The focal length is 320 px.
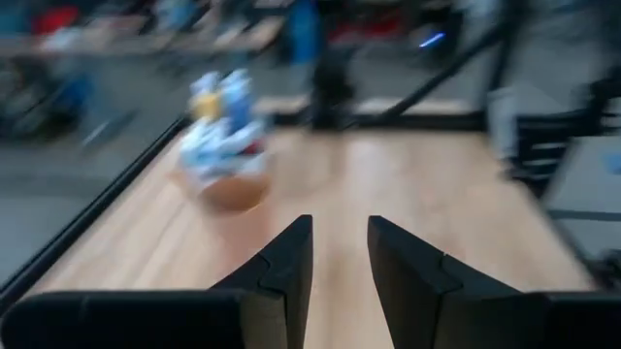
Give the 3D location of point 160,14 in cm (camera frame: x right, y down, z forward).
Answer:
(-101.8, -109.1, 207.7)

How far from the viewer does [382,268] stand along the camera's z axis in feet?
0.29

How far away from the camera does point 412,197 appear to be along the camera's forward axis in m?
0.54

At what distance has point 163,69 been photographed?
148.79 inches

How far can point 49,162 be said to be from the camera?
2.23 m

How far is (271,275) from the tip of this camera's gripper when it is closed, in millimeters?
48

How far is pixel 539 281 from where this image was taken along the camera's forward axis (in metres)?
0.40

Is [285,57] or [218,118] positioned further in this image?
[285,57]

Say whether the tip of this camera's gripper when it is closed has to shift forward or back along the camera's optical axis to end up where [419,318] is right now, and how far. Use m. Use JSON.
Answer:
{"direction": "back", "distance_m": 0.043}

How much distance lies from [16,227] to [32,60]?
54.89 inches

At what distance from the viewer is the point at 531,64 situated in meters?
3.52

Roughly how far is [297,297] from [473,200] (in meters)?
0.53

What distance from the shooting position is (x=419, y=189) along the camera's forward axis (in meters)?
0.56

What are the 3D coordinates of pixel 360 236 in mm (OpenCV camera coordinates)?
(70, 87, 467)

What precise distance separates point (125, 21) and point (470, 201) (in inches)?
93.32

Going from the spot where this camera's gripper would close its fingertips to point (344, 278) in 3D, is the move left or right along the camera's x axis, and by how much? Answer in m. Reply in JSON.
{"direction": "right", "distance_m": 0.031}

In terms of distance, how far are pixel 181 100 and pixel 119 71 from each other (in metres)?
1.42

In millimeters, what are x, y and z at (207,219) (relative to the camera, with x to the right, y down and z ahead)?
(-171, 68, 505)

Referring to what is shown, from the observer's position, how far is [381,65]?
12.752 ft

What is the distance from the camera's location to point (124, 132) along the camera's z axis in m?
2.59

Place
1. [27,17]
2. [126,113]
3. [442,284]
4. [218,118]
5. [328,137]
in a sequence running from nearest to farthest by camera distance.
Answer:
[442,284] < [218,118] < [328,137] < [27,17] < [126,113]

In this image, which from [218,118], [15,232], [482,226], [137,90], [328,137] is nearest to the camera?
[482,226]

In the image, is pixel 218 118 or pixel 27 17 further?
pixel 27 17

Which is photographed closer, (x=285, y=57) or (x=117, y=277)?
(x=117, y=277)

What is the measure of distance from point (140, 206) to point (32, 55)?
2.69 meters

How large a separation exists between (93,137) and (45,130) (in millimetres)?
338

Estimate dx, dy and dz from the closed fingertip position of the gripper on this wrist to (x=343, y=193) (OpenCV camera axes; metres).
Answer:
(0.042, 0.009, 0.441)
